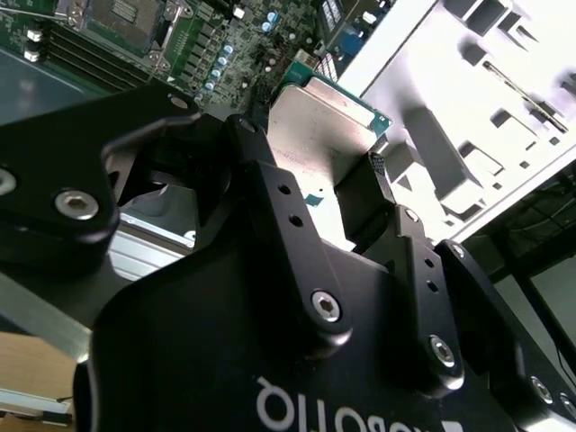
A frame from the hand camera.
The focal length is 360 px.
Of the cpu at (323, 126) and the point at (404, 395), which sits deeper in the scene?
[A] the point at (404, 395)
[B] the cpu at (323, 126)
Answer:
[B] the cpu at (323, 126)
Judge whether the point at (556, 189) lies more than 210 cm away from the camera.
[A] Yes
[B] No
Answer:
[B] No
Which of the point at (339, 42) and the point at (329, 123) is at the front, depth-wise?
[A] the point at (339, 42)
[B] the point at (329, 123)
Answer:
[B] the point at (329, 123)
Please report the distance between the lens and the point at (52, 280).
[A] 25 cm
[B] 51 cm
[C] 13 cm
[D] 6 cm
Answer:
[D] 6 cm
